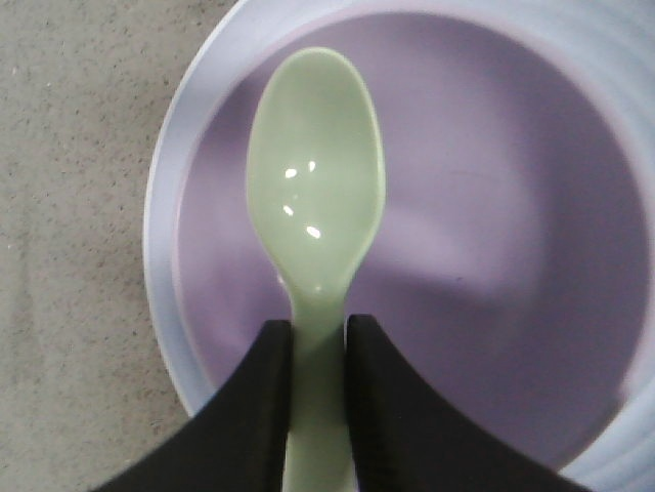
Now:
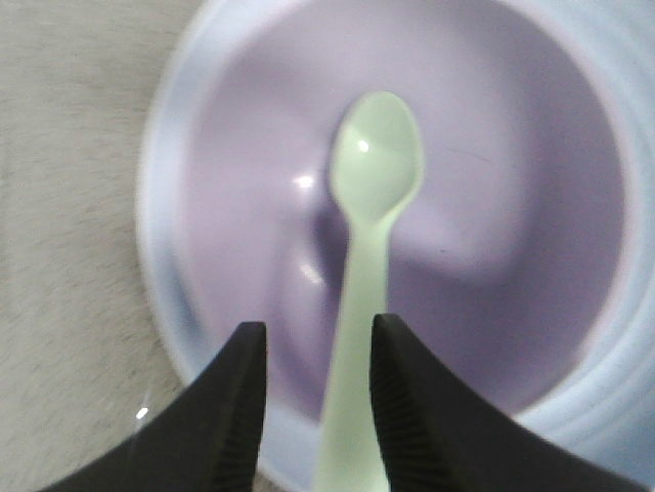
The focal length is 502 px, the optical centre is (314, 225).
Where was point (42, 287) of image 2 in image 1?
[61, 347]
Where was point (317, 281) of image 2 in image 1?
hidden
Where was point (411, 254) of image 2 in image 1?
[425, 285]
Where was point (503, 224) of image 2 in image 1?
[519, 246]
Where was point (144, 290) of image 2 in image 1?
[159, 343]
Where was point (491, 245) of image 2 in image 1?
[510, 269]
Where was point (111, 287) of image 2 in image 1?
[126, 342]
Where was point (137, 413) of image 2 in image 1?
hidden
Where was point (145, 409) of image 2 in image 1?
hidden
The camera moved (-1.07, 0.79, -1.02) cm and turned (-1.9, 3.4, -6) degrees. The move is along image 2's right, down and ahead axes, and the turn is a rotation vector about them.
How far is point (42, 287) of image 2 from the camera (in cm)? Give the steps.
In image 1: (61, 347)
Lens distortion: small
Without the rotation = (61, 347) rotated by (1.9, -3.4, 6) degrees = (13, 304)
Parallax in x = 13 - 42 = -29 px
Pixels from centre = 13 - 314 = -301 px
Depth = (focal length * move right - pixels from centre * move ahead) / parallax = (502 * (-1.07) - (-301) * (-1.02)) / (-29) = (-537.14 - 307.02) / (-29) = -844.16 / (-29) = 29.1 cm
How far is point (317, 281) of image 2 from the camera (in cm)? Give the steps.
In image 1: hidden, so can't triangulate
Estimated depth: about 21.1 cm
